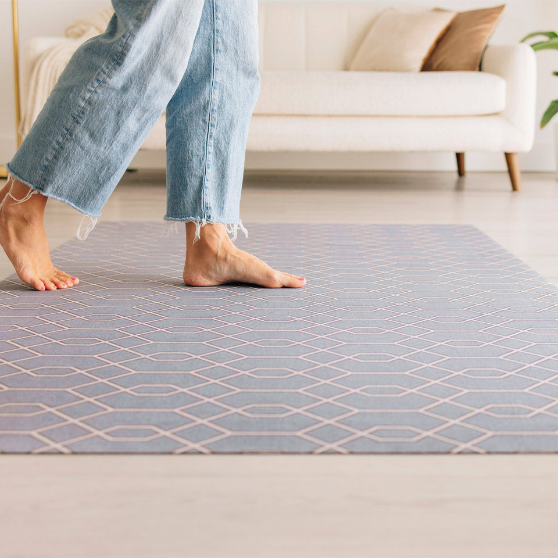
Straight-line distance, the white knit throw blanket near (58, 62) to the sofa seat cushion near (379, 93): 1.19 metres.
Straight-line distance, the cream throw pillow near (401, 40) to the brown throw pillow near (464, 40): 0.26 metres.
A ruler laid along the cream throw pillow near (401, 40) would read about 0.49 metres.
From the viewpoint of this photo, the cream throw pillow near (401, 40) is 4.40 metres away.
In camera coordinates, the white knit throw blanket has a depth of 4.04 metres.
